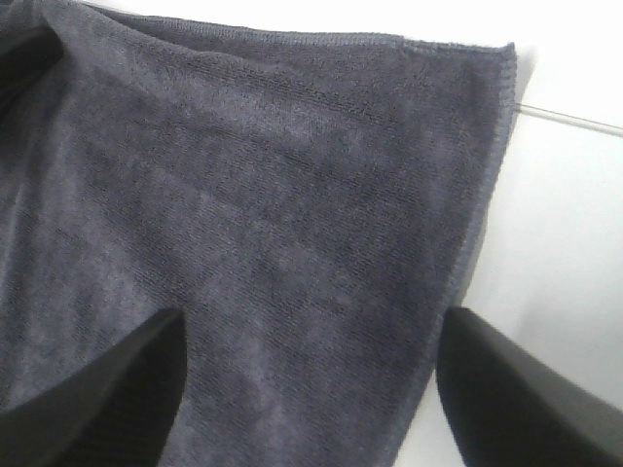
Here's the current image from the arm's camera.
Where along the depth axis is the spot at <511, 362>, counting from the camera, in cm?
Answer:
9.0 centimetres.
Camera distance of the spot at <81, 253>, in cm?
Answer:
23.2 centimetres.
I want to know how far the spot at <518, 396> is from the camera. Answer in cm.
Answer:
8.1 centimetres.
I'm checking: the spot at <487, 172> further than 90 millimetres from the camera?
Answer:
Yes.
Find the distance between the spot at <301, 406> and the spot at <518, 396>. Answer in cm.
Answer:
11.1 centimetres.
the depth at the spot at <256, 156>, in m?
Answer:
0.208 metres.
